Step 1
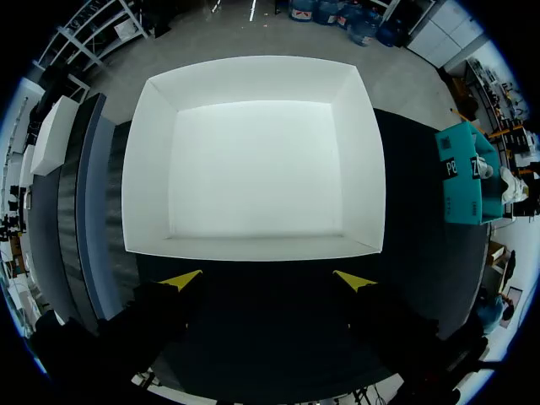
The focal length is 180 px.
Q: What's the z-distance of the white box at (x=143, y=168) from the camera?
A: ~0.251 m
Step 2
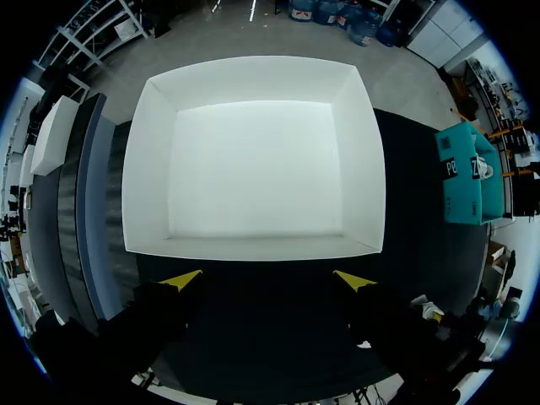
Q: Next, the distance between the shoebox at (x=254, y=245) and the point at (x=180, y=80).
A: ~0.335 m
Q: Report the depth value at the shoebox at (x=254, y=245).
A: ~0.289 m
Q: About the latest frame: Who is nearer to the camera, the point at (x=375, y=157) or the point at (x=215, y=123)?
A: the point at (x=375, y=157)
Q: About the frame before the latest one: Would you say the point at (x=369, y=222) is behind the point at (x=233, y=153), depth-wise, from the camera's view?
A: no
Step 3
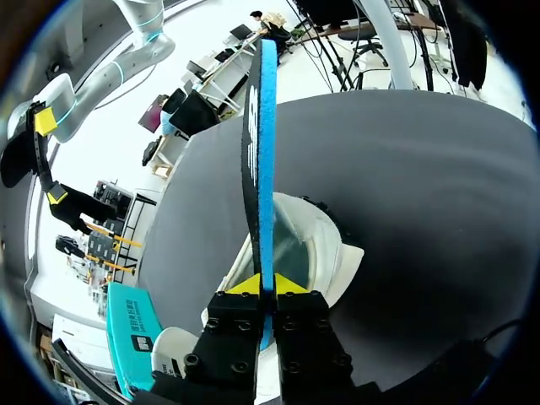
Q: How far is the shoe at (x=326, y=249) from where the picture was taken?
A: ~0.104 m
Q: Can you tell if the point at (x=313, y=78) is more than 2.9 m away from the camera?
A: no
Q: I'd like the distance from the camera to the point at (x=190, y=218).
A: ~0.433 m
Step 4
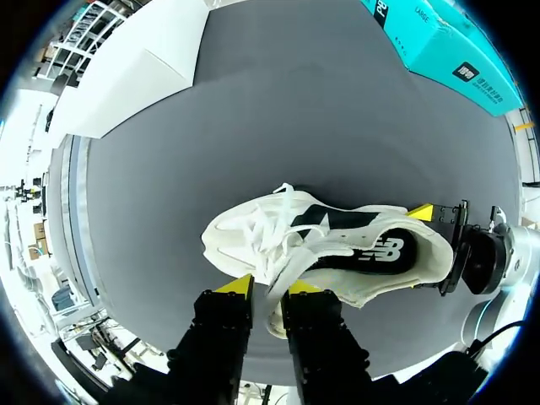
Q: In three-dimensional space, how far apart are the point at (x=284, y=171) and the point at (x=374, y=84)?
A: ~0.206 m
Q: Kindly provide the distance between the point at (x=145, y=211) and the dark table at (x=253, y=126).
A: ~0.254 m
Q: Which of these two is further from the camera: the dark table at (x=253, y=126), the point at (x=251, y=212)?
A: the dark table at (x=253, y=126)
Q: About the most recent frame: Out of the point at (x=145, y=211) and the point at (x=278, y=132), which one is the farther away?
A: the point at (x=145, y=211)
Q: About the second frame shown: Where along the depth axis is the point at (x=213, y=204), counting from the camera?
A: ~0.347 m
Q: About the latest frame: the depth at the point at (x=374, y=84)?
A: ~0.192 m
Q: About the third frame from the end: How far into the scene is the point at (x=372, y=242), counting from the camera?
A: ~0.227 m
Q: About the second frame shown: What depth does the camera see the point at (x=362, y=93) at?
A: ~0.213 m
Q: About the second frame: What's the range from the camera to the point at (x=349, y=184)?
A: ~0.312 m
